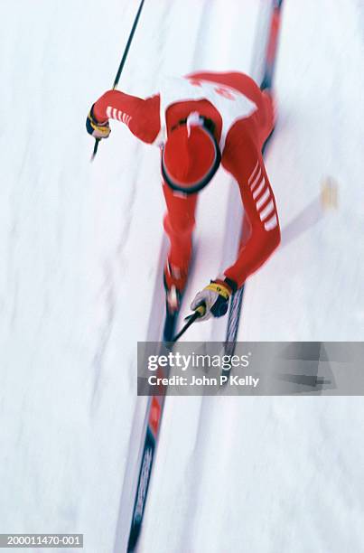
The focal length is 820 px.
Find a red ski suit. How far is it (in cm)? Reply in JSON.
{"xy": [231, 161], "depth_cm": 299.2}
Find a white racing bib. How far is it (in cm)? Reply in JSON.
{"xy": [209, 92], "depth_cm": 297.9}
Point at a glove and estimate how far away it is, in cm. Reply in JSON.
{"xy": [214, 298], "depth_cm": 293.2}
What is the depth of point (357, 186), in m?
3.484
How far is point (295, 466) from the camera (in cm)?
308.4
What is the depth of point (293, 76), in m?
3.826
